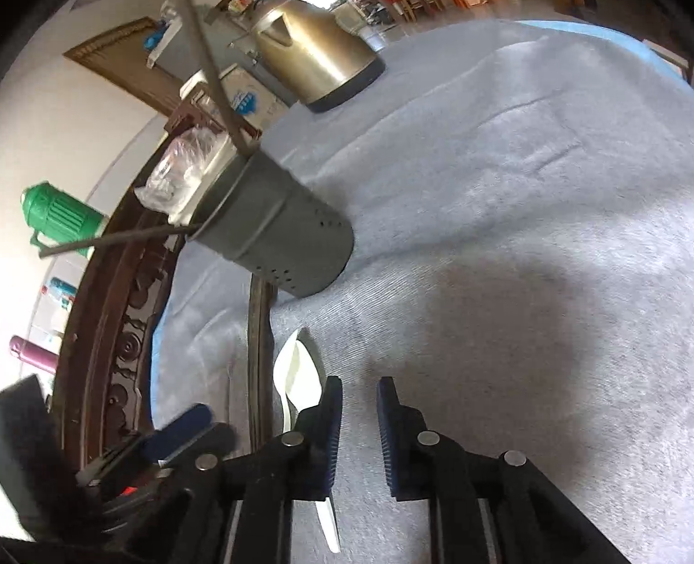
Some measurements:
Euclidean distance the surface at column 405, row 447 to the surface at column 551, row 458 - 7.1 centimetres
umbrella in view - No
the surface at column 431, row 155 compared to the holder, nearer - The holder
